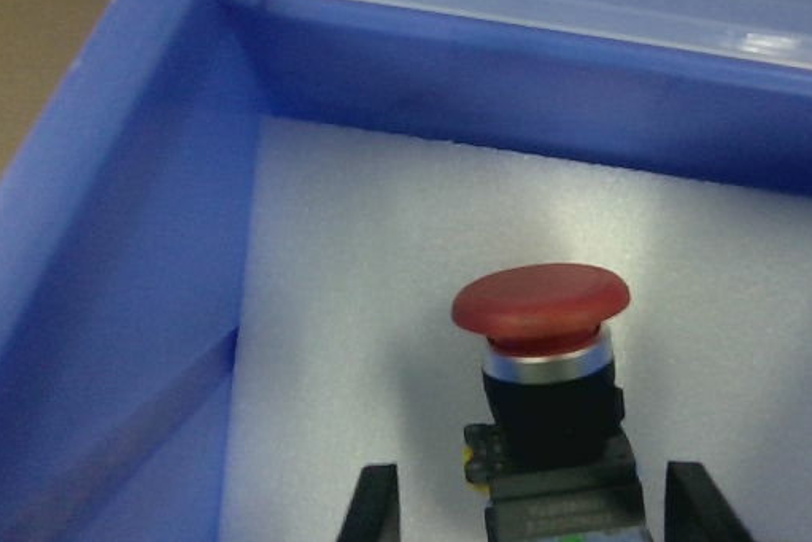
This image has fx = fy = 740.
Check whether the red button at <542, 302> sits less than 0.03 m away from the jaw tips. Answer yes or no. no
